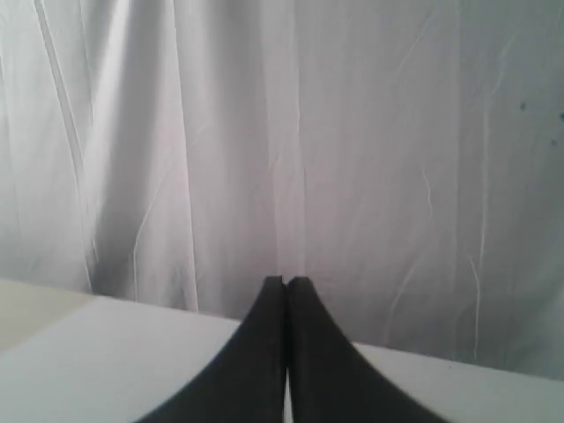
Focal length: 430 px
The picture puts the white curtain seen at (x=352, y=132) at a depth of 76.4 cm.
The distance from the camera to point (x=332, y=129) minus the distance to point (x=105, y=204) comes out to -20.7 cm.
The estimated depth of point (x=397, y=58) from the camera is 71.3 cm.
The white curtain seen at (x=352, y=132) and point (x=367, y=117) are 3.6 cm apart.
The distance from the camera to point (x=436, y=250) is 78.0 cm.
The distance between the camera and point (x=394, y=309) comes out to 82.5 cm.
